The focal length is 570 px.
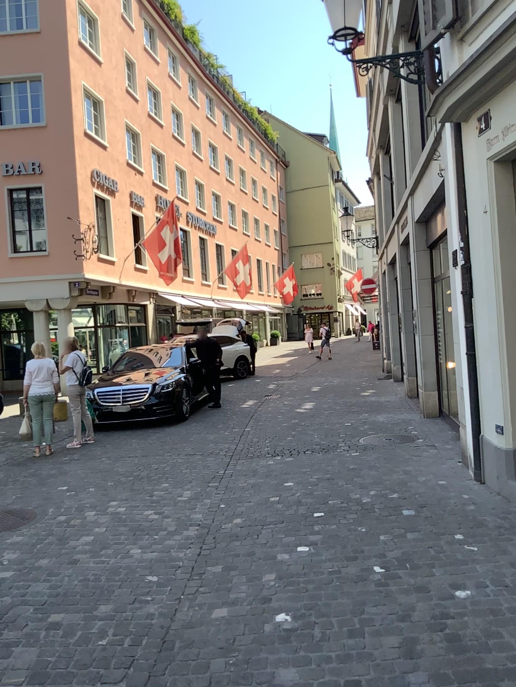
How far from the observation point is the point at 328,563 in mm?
3678

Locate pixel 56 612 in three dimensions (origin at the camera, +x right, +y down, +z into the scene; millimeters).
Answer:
(-1170, 1564, 3303)

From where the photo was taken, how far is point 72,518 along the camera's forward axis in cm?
494

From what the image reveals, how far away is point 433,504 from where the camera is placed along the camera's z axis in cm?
463

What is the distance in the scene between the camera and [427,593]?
317 cm

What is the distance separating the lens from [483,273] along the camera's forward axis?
184 inches

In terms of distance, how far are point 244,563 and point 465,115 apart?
4.00 meters

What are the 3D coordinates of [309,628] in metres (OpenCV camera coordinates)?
(0.26, 1.48, 2.94)

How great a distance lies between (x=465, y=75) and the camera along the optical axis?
14.6ft

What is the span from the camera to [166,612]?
10.6ft

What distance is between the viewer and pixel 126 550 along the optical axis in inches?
165

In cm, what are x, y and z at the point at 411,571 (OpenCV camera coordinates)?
(92, 139, 345)

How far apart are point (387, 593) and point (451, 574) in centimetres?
44

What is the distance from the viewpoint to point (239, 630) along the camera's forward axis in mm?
2984
